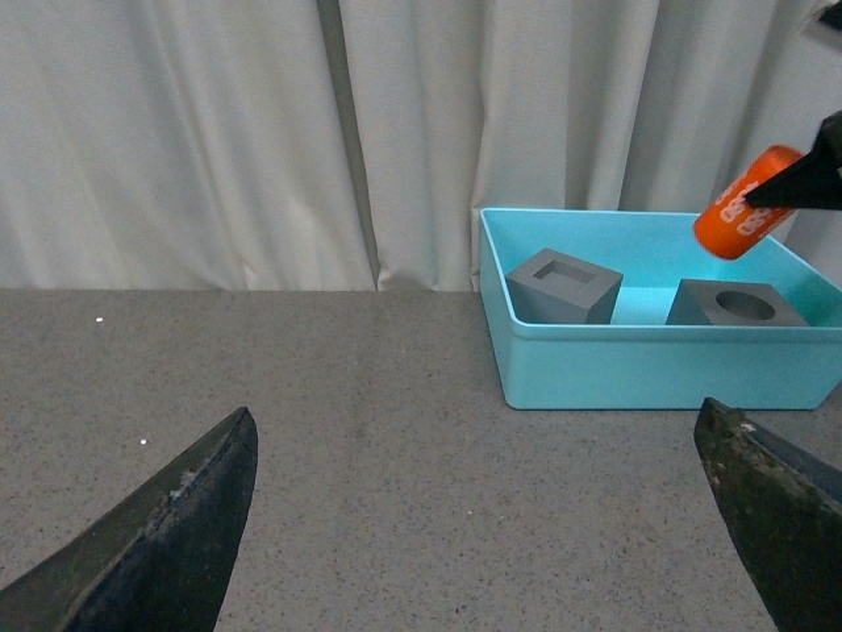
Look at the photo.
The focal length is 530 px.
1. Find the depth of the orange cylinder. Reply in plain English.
The orange cylinder sits about 37.1 cm away.
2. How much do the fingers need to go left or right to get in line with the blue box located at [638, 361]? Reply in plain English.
About 17.5 cm right, I think.
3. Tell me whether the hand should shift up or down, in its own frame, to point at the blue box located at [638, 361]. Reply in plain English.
Go down.
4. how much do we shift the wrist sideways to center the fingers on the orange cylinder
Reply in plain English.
Looks like 21.3 cm right.
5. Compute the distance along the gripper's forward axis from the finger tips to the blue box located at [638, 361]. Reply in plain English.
28.8 cm.
